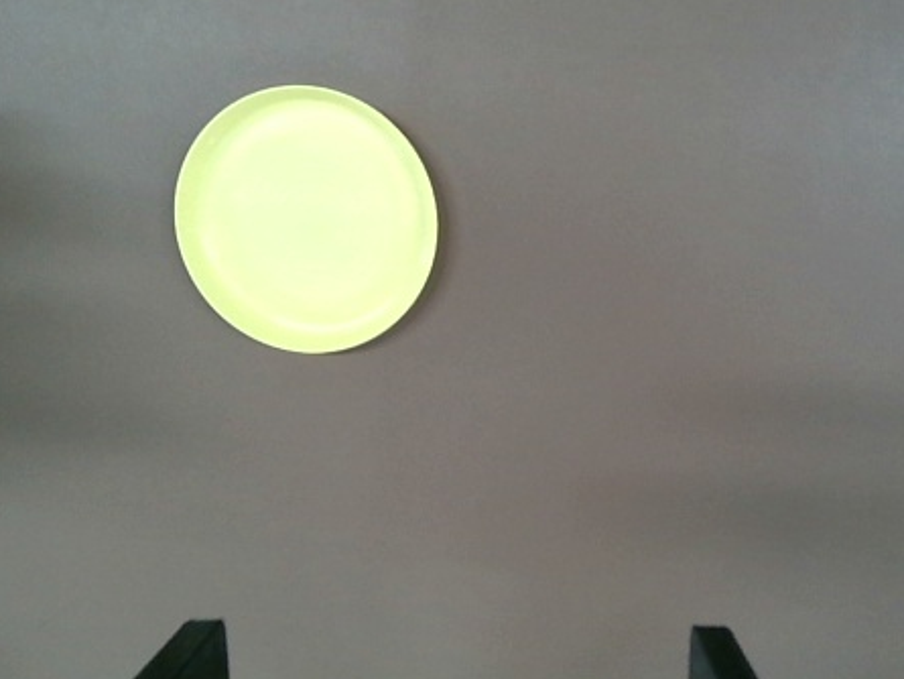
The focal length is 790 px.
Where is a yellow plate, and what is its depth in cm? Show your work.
Position in the image: (307, 216)
Edges: (306, 86), (306, 352)
Size in pixels = 352 - 86 = 266 px
Actual size ≈ 18.8 cm
Depth = focal length × actual size / size in pixels = 790 × 18.8 / 266 = 55.8 cm
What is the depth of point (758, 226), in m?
0.560
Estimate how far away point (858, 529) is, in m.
0.613
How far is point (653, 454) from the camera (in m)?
0.602
